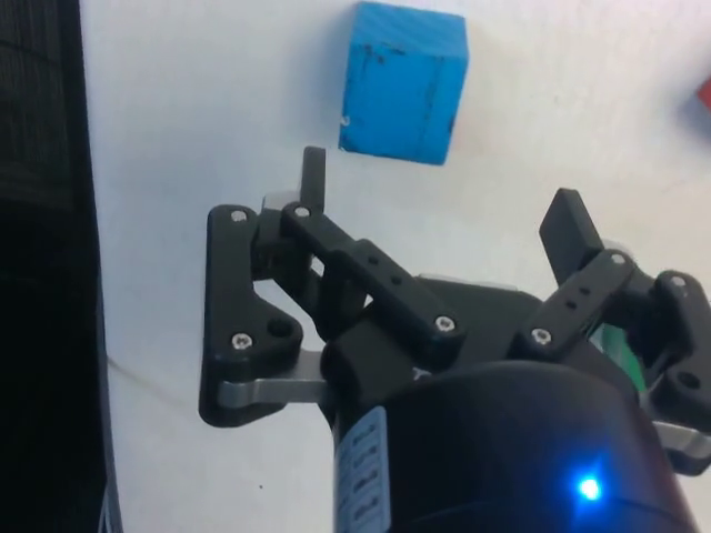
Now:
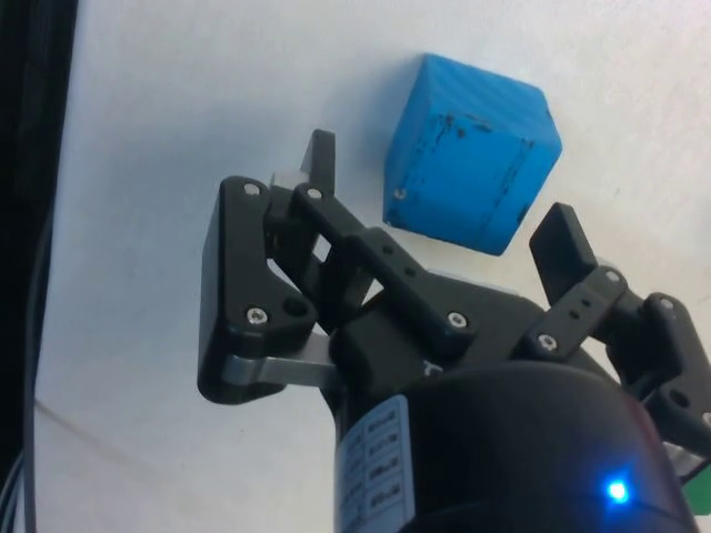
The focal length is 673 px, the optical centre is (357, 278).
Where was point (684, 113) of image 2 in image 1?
[598, 18]
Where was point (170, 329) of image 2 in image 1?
[200, 279]
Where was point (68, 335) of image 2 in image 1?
[119, 295]
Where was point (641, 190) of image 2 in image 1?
[577, 95]
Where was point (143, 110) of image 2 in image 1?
[143, 88]
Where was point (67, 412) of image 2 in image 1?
[131, 365]
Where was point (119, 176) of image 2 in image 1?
[134, 148]
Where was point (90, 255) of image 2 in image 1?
[124, 221]
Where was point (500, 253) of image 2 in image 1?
[441, 163]
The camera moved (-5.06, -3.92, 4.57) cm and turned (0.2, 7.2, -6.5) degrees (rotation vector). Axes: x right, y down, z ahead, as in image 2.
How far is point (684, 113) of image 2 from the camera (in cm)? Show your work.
Match in image 1: (598, 18)
Lens distortion: small
Corrected for the turn = (598, 18) rotated by (-0.2, -7.2, 6.5) degrees = (532, 54)
Shift in x = 532 - 684 = -152 px
Pixels from centre = 532 - 357 = 175 px
Depth = (focal length * move right - pixels from centre * move ahead) / shift = (673 * (-5.06) - 175 * 4.57) / (-152) = (-3405.38 - 799.75) / (-152) = -4205.13 / (-152) = 27.7 cm
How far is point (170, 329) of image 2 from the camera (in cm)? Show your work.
Match in image 1: (200, 279)
Lens distortion: small
Corrected for the turn = (200, 279) rotated by (-0.2, -7.2, 6.5) degrees = (109, 258)
Shift in y = 258 - 329 = -71 px
Pixels from centre = 258 - 278 = -20 px
Depth = (focal length * move down - pixels from centre * move ahead) / shift = (673 * (-3.92) - (-20) * 4.57) / (-71) = (-2638.16 - (-91.4)) / (-71) = -2546.76 / (-71) = 35.9 cm
